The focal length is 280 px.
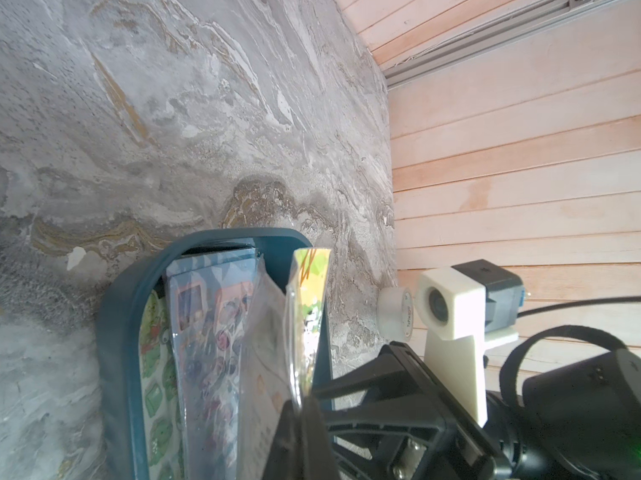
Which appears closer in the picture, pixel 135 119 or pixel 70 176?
pixel 70 176

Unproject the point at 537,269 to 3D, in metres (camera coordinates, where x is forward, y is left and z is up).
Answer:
(0.597, -0.430, -0.057)

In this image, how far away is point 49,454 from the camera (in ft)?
0.42

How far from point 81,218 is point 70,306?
0.04 metres

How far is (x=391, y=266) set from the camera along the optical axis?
2.045 feet

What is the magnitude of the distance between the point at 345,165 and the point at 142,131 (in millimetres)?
314

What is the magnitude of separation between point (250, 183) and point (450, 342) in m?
0.20

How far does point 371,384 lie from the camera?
0.18 meters

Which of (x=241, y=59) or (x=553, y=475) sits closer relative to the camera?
(x=553, y=475)

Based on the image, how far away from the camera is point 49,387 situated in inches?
5.17

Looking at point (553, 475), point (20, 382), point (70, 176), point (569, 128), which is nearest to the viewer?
point (20, 382)

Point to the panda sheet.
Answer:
(308, 325)

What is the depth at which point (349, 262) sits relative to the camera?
442 millimetres

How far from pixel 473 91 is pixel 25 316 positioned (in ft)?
2.54

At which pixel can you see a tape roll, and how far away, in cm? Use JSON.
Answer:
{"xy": [393, 311], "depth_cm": 52.6}

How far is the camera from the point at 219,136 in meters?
0.24

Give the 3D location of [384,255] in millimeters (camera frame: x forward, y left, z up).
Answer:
(586, -127, -31)

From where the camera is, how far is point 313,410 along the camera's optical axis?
0.08 meters

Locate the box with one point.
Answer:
(117, 363)

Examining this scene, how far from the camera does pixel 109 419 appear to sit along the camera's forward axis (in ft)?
0.50
